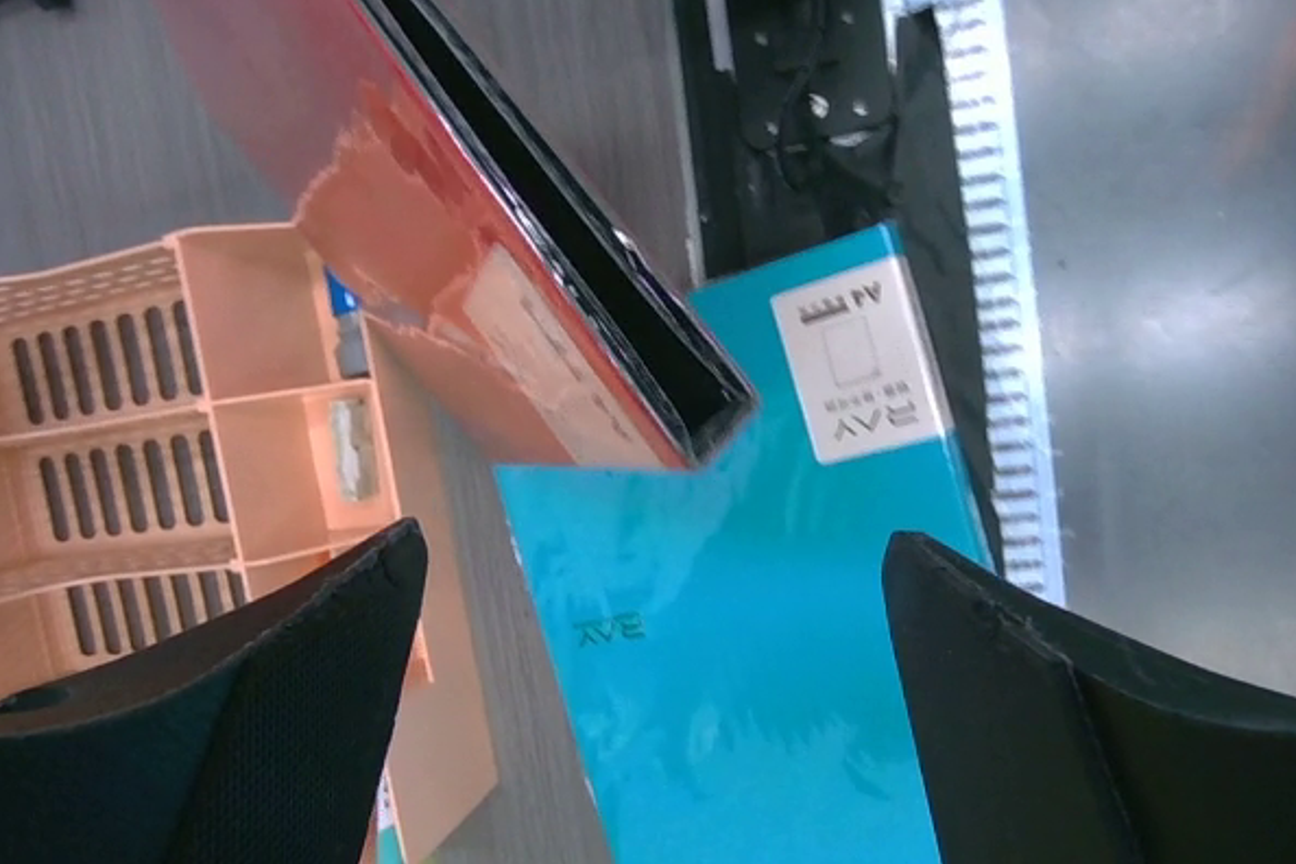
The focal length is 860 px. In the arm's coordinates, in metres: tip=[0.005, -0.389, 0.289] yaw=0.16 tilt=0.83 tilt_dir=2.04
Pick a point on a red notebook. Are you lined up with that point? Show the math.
Red notebook: pixel (585, 317)
Where the gripper would land if lowered straight down: (843, 420)
Offset right in the picture ≈ -0.018 m
Offset up in the picture ≈ 0.038 m
Picture right, in the arm's axes = (cos(yaw), sin(yaw)) = (cos(0.16), sin(0.16)) = (0.987, 0.159)
Picture up, in the arm's axes = (-sin(yaw), cos(yaw)) = (-0.159, 0.987)
Move = offset right × picture right + offset up × picture up = -0.018 × (0.987, 0.159) + 0.038 × (-0.159, 0.987) = (-0.024, 0.035) m
Target = tip + move = (0.005, -0.389) + (-0.024, 0.035) = (-0.019, -0.354) m
Length of the move = √((-0.024)² + 0.035²) = 0.042 m
Lined up (within 0.02 m)? 0.042 ≥ 0.02, so no
